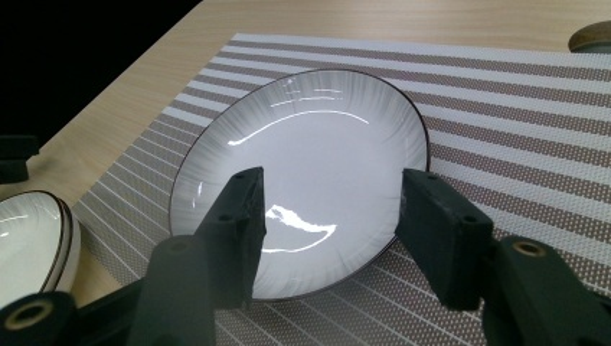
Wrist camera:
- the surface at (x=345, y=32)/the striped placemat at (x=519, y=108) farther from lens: The surface at (x=345, y=32).
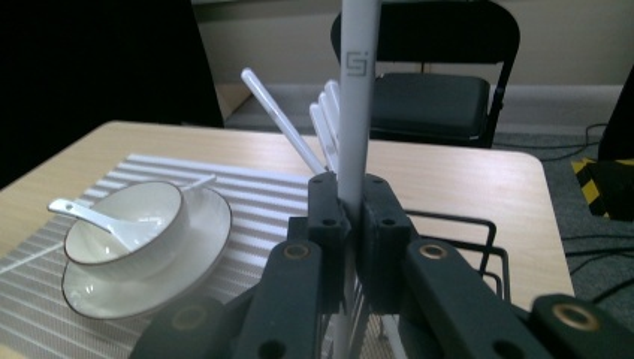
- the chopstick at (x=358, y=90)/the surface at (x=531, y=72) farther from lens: The surface at (x=531, y=72).
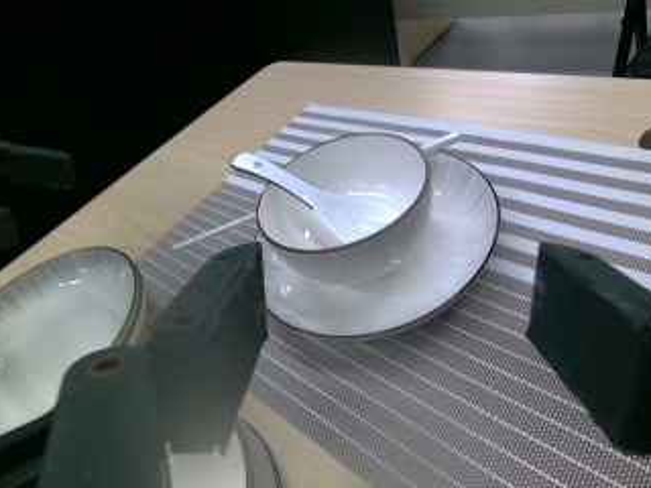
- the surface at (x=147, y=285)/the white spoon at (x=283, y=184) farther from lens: The surface at (x=147, y=285).
